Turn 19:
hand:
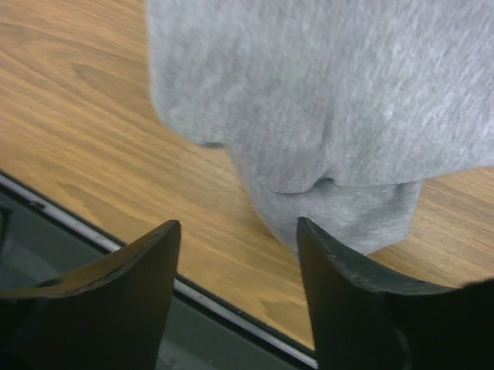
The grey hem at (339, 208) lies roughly 73 mm from the fingertips.
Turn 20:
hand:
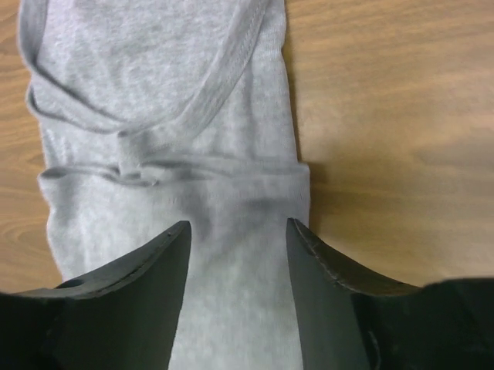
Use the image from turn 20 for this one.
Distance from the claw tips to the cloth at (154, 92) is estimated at 105 mm.
